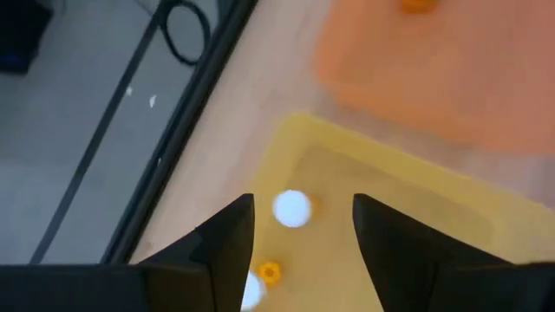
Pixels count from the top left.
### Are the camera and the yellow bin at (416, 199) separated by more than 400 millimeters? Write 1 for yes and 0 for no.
0

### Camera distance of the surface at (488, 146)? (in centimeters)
About 22.5 centimeters.

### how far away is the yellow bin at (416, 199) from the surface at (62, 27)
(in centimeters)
Looks like 221.6 centimeters.

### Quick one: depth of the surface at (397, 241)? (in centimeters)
The depth is 7.3 centimeters.

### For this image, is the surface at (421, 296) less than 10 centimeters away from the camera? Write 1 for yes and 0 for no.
1

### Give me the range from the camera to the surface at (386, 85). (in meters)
Maybe 0.256 meters.

